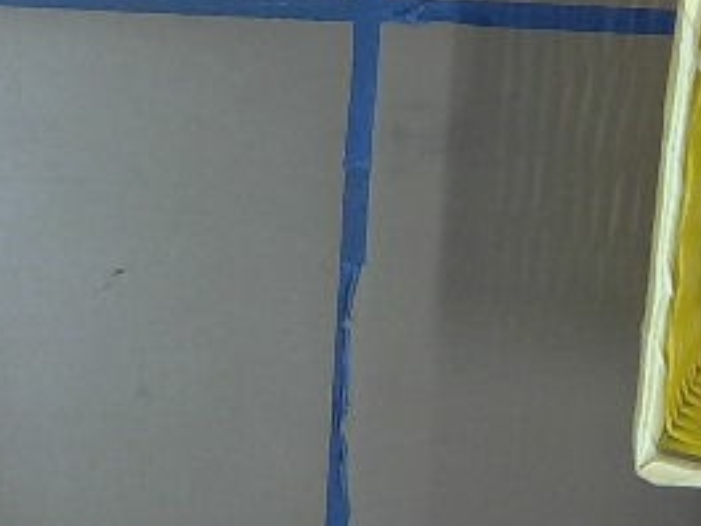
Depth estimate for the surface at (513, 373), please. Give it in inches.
About 20.2 inches.
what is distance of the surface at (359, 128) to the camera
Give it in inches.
About 19.0 inches.
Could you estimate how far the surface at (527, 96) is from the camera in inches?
About 18.8 inches.
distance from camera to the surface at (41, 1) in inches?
About 18.4 inches.
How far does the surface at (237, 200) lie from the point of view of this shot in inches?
About 19.4 inches.
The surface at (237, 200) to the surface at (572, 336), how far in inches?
About 5.8 inches.
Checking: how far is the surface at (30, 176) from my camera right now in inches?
About 19.3 inches.
